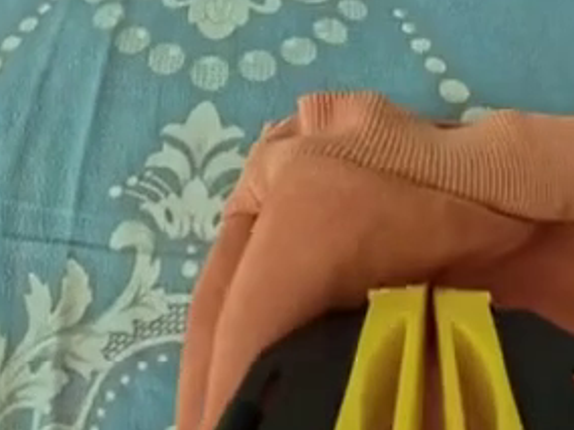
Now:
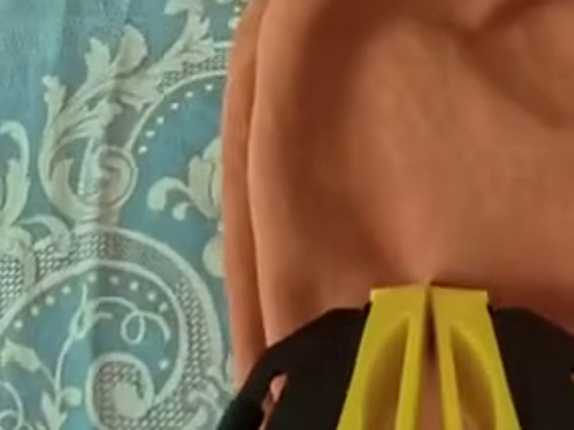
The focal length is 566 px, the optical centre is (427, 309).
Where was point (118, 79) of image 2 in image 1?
[62, 335]
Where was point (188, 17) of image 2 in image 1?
[137, 256]
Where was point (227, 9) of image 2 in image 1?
[180, 247]
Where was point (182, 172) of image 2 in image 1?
out of view
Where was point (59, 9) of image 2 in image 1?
out of view
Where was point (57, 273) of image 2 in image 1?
out of view
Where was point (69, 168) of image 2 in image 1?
out of view
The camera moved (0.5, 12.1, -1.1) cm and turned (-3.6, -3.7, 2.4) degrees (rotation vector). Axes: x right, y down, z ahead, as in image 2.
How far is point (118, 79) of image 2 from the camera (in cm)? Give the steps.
Match in image 1: (62, 335)
Lens distortion: too large to triangulate
Depth by eye ≈ 25.0 cm
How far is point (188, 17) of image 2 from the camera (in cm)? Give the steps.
Match in image 1: (137, 256)
Lens distortion: too large to triangulate
Depth by eye ≈ 26.6 cm
